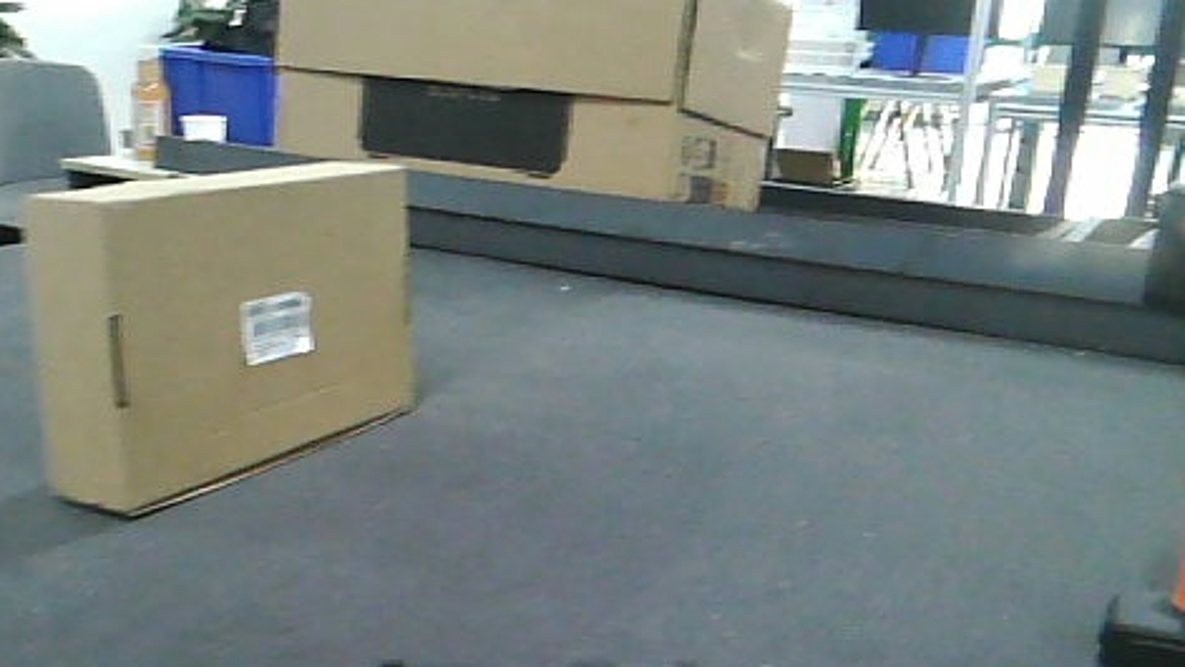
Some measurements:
### Planning a pinch grasp: is the package near (x=217, y=325) narrower than the 60 mm finger gap? (yes/no)
No

### Tell me how far into the scene the package near (x=217, y=325) sits, measured from the camera. Answer in millimeters. Roughly is fine. Digits only.
613

### What is the distance between the camera and the grey table mat near (x=745, y=507)? Answer in millimeters. Roughly is fine. Digits only.
632

